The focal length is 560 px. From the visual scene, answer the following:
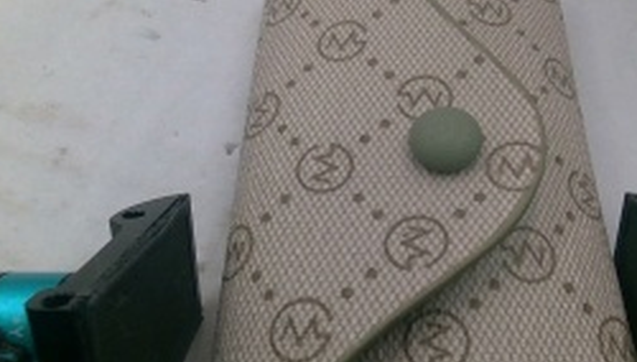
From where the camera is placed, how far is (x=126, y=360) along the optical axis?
0.07 meters

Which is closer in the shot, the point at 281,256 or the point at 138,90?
the point at 281,256

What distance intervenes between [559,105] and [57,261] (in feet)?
0.32

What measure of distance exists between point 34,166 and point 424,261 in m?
0.09

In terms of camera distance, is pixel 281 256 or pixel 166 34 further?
pixel 166 34

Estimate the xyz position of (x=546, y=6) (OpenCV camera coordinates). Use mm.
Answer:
(45, -34, 108)

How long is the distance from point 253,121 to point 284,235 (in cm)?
2.6

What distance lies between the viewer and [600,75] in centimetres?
12.3

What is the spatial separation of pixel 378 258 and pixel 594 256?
3.4cm

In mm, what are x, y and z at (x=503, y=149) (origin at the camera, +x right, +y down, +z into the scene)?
(26, -4, 77)

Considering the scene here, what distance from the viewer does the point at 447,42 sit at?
0.09m

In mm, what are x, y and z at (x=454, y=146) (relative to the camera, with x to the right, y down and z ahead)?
(19, -5, 77)

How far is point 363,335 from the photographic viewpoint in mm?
67

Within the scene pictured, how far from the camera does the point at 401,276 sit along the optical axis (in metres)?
0.07

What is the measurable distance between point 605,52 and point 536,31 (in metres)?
0.04

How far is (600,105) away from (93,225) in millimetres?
109

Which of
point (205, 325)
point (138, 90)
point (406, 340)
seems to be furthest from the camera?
point (138, 90)

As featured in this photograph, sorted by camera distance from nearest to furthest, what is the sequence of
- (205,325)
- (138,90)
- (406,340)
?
(406,340) < (205,325) < (138,90)

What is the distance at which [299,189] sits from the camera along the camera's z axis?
8.1cm

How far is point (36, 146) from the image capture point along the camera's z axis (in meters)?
0.12

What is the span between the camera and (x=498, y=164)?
3.00 inches

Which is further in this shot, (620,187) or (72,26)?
(72,26)

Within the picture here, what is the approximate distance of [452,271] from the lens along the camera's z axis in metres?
0.07
